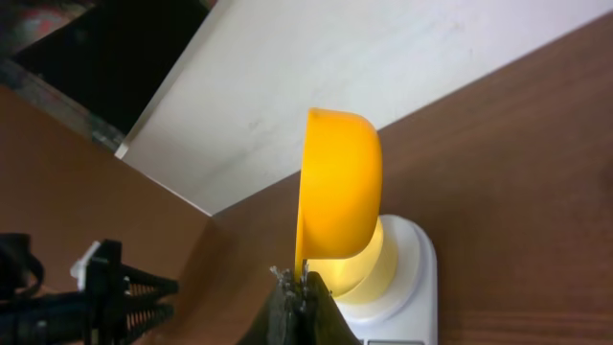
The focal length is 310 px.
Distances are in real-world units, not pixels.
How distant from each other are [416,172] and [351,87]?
0.696 feet

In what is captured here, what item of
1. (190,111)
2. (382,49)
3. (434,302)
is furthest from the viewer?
(190,111)

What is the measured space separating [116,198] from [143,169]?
128 millimetres

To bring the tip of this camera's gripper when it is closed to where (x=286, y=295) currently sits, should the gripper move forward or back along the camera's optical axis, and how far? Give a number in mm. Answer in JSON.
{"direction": "back", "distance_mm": 20}

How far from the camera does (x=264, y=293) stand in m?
0.59

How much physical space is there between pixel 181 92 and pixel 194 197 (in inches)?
17.95

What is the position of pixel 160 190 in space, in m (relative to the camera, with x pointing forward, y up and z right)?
(1.074, -0.063, -0.497)

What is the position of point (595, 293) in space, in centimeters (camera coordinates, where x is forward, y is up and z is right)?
(24.8, -9.8, 23.4)

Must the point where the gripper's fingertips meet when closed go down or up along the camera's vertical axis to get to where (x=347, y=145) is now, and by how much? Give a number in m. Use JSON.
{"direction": "up", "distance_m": 0.044}

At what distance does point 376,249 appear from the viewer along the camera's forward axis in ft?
1.08

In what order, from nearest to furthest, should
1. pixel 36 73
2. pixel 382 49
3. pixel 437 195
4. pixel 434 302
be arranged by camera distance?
1. pixel 434 302
2. pixel 437 195
3. pixel 382 49
4. pixel 36 73

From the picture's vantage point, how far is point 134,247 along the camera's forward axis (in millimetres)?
948

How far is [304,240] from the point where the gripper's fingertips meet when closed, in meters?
0.01

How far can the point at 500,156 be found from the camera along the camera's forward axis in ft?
1.29

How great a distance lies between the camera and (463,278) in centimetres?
33.2

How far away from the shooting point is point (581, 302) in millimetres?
250

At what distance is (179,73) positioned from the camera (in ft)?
2.28

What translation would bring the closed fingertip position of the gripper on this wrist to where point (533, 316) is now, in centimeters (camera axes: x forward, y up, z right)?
(17.2, -9.0, 19.9)

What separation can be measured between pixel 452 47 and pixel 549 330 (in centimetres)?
41.0

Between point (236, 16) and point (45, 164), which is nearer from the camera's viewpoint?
point (236, 16)

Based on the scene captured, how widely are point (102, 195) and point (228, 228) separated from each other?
0.41 meters

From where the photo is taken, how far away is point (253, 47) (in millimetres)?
595

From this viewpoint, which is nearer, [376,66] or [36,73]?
[376,66]

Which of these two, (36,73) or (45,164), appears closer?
(45,164)

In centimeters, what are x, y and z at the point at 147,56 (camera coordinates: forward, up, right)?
(91.3, 34.3, -46.4)

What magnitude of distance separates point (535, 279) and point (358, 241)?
0.27 meters

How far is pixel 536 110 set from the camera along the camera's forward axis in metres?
0.40
